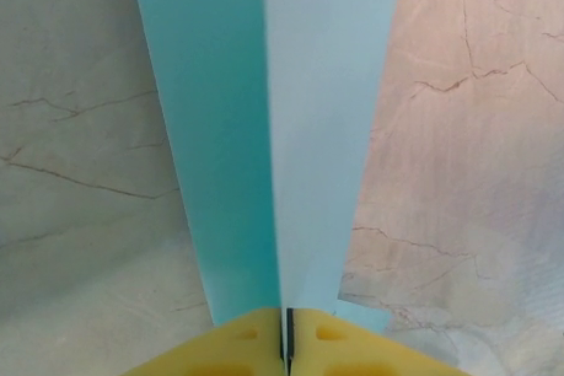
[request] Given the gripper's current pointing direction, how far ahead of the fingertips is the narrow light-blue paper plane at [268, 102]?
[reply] 0.037m
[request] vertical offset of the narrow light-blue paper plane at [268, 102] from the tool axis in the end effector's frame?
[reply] Up: 0.034m
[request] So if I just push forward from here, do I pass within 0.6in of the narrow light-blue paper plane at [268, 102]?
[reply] Nope
